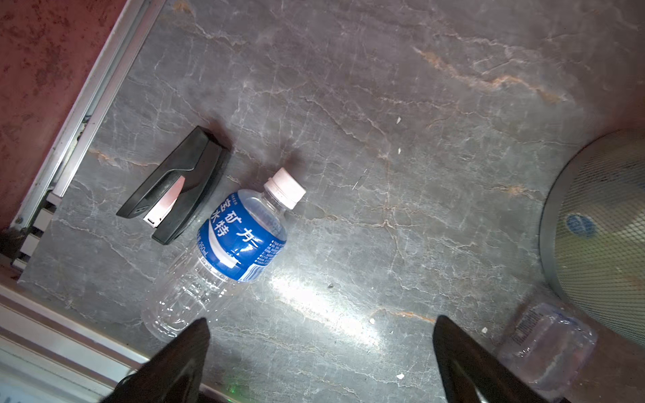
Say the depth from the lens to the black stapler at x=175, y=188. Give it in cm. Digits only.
20
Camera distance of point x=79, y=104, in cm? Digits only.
24
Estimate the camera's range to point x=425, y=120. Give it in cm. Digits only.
24
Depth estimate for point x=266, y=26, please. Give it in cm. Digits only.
21
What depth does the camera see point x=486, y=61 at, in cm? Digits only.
23
